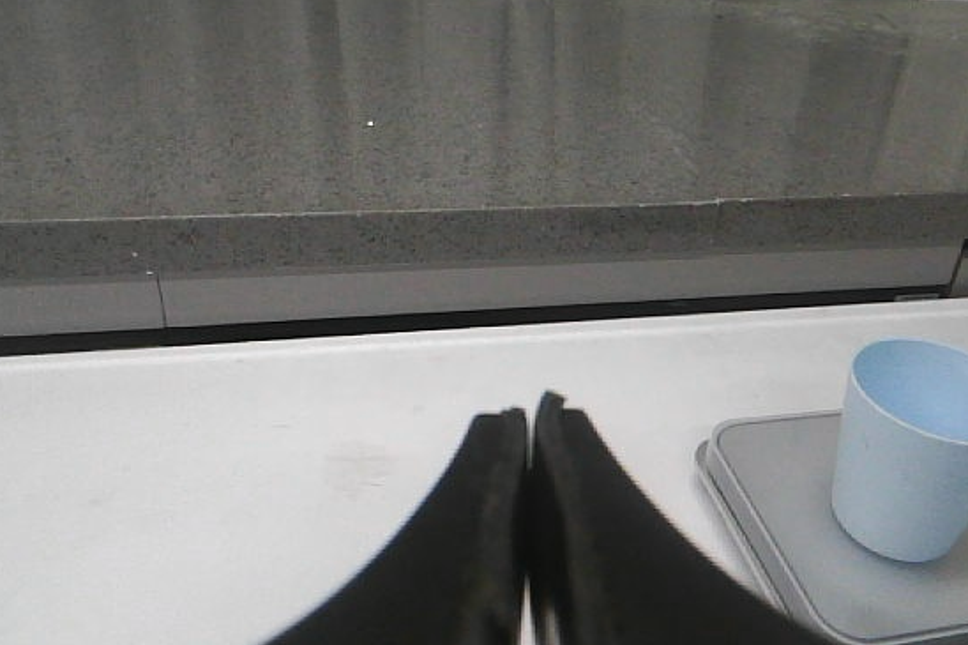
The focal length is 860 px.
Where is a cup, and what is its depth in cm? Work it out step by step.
Location: (924, 486)
Edge pixels: (865, 545), (962, 350)
Span in pixels = √((962 - 865)² + (545 - 350)²) = 218 px
Physical span ≈ 10.0 cm
Distance = focal length × physical span / span in pixels = 860 × 10.0 / 218 = 39.4 cm
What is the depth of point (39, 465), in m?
0.473
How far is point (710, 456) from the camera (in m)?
0.465
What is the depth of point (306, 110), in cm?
70.1
